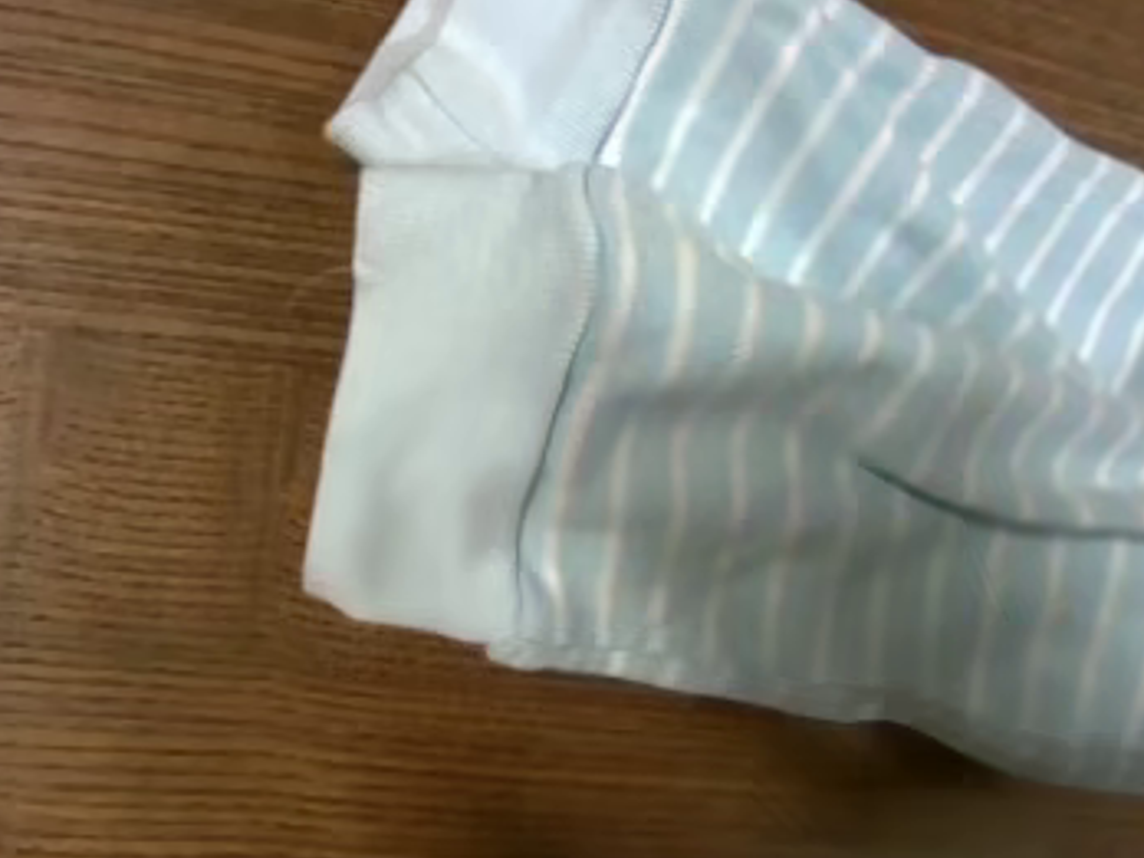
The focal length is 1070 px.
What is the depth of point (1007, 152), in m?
0.193
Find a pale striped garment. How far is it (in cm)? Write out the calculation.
Position in the image: (859, 425)
Edge pixels: (897, 717), (1029, 109)
Apparent span = √((1029 - 897)² + (717 - 109)²) = 622 px
Physical span ≈ 11.4 cm
Distance = focal length · physical span / apparent span = 1070 · 11.4 / 622 = 19.6 cm
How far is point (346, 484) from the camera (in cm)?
17.1
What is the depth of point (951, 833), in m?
0.209
